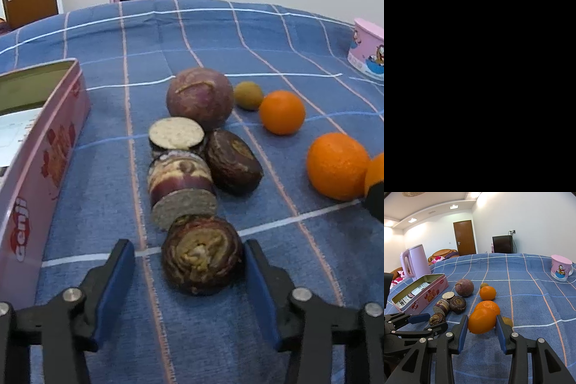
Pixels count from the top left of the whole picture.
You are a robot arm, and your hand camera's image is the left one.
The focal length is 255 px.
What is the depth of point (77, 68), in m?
0.18
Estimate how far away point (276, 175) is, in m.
0.16
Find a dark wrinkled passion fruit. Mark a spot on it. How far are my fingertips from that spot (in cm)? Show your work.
Where the fingertips would meet: pixel (186, 247), depth ≈ 13.1 cm
Dark wrinkled passion fruit: pixel (202, 260), depth ≈ 9.7 cm
Ahead = object depth - fingertip depth = 9.7 - 13.1 = -3.4 cm
Right of the fingertips ≈ 0.6 cm
Down from the fingertips ≈ -0.4 cm
Total distance = sqrt(ahead^2 + right^2 + down^2) = sqrt((-3.4)^2 + 0.6^2 + (-0.4)^2) = 3.5 cm
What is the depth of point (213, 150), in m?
0.14
